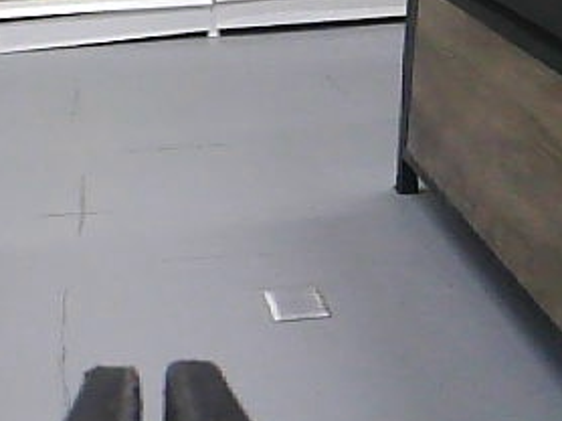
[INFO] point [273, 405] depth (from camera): 5.6 feet
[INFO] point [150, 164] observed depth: 8.9 feet
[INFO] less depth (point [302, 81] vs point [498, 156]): point [498, 156]
